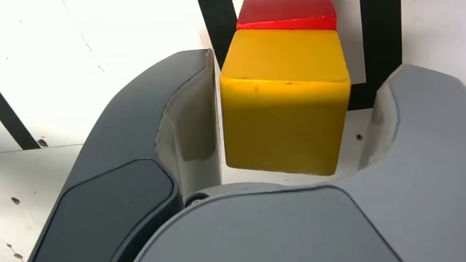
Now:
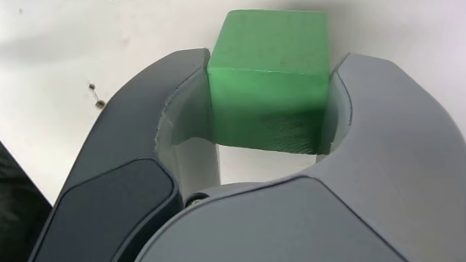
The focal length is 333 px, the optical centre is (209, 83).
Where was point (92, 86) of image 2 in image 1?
[9, 244]
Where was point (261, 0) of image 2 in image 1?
hidden
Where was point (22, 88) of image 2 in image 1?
out of view
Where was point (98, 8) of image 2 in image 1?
[6, 206]
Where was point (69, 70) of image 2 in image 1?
out of view
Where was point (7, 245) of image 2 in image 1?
out of view
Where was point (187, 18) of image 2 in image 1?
hidden
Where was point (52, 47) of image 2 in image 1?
out of view
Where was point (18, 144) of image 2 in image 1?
out of view
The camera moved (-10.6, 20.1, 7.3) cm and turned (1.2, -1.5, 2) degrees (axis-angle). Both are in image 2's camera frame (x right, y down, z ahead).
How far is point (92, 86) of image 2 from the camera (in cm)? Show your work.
In image 1: (9, 244)
Lens distortion: small
Corrected for the turn = (9, 244) rotated by (-1.2, 1.5, -2) degrees = (24, 257)
Shift in y = 257 - 86 = 171 px
Pixels from centre = 257 - 83 = 174 px
Depth = (focal length · move down - pixels from centre · move ahead) / shift = (333 · 20.1 - 174 · 7.3) / 171 = (6693.3 - 1270.2) / 171 = 5423.1 / 171 = 31.7 cm
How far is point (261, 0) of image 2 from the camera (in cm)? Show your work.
In image 1: hidden, so can't triangulate
Depth by eye ≈ 23.5 cm
